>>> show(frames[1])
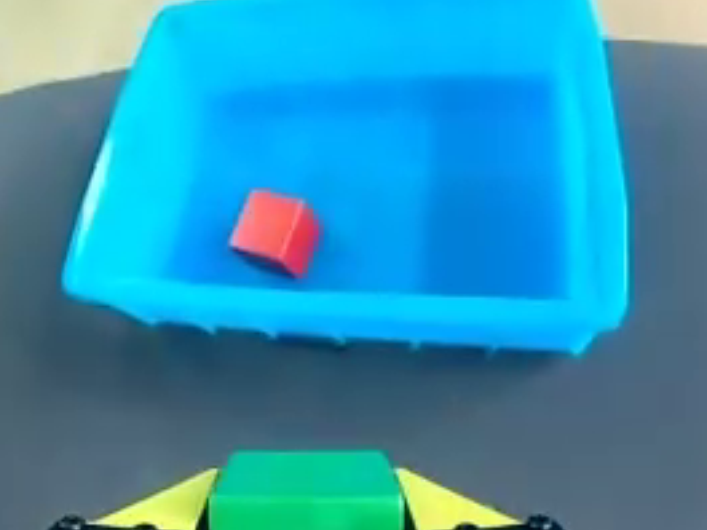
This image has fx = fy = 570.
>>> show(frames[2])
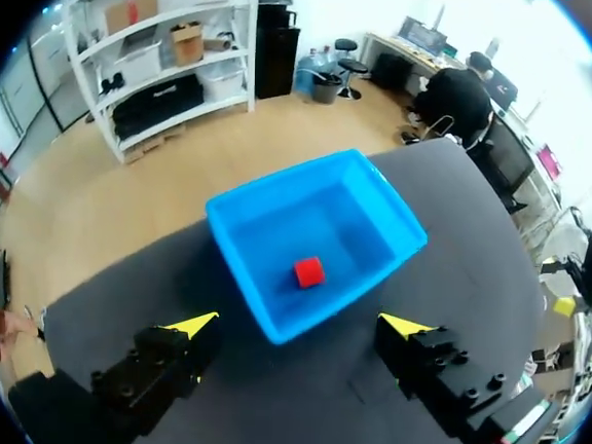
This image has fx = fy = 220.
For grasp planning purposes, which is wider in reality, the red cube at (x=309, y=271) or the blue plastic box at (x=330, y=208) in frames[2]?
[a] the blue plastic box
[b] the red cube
a

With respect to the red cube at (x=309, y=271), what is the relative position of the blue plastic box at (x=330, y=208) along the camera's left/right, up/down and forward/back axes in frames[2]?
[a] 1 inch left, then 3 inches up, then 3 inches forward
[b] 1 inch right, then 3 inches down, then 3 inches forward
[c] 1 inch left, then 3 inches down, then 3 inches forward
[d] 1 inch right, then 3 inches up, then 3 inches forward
d

